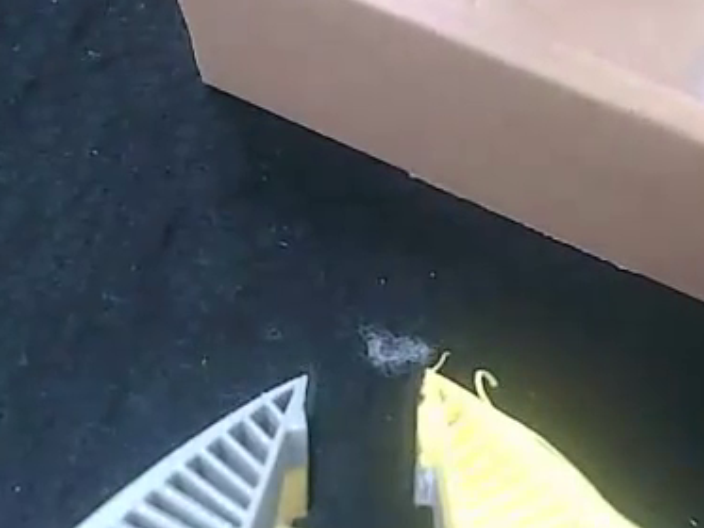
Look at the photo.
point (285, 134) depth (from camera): 7 inches
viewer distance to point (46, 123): 7 inches
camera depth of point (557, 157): 6 inches
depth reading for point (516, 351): 7 inches
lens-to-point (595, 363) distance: 7 inches
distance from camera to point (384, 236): 7 inches
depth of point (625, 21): 7 inches
